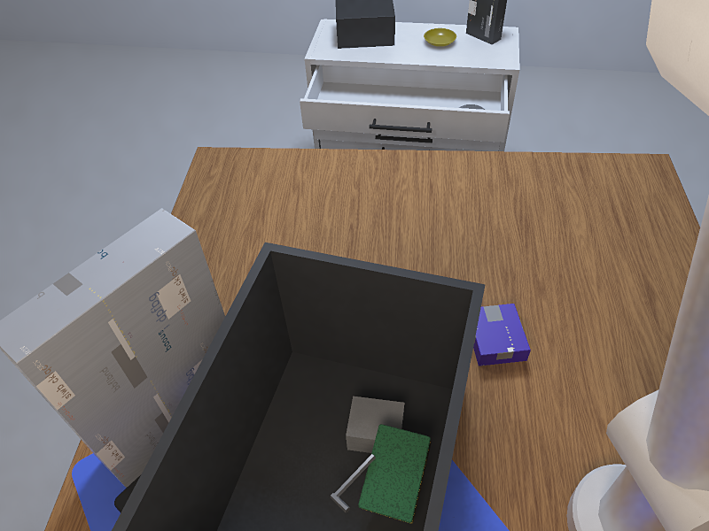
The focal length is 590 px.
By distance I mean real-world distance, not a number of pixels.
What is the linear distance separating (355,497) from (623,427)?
12.88 inches

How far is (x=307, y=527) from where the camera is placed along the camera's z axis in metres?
0.69

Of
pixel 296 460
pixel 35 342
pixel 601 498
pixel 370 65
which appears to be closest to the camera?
pixel 35 342

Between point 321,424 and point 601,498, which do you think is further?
point 321,424

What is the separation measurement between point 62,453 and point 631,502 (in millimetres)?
1370

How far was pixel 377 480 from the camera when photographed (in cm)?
67.2

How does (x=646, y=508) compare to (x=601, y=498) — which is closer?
(x=646, y=508)

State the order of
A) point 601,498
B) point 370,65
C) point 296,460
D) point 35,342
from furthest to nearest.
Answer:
point 370,65 → point 296,460 → point 601,498 → point 35,342

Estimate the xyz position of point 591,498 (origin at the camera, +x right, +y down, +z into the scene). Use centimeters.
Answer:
(27.0, 26.6, 67.3)

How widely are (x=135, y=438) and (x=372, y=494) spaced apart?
0.941 ft

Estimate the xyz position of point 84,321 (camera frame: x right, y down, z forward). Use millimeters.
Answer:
(-252, 53, 553)

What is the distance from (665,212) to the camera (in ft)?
3.33

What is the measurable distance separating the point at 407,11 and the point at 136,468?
2.24 m

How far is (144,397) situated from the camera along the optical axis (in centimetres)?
67.6

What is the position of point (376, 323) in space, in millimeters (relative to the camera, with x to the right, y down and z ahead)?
(27, 73, 741)

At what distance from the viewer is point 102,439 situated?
653 mm

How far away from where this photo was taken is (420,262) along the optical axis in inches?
37.96

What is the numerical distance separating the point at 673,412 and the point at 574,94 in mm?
2260

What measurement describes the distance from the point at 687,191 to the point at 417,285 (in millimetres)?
1741

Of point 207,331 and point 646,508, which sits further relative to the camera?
point 207,331

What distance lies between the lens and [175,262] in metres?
0.61

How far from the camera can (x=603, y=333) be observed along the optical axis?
0.86 m

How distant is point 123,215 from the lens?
2.05 metres
